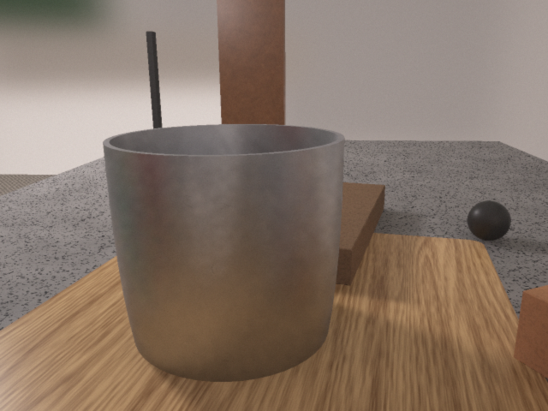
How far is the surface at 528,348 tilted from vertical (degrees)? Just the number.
0
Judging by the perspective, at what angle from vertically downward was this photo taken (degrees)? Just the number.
74
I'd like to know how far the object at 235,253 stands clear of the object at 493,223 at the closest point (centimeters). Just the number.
22
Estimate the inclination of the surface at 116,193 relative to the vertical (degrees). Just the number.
1
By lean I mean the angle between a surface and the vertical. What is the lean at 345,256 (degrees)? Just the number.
0
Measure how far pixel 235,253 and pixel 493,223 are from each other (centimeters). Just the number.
34
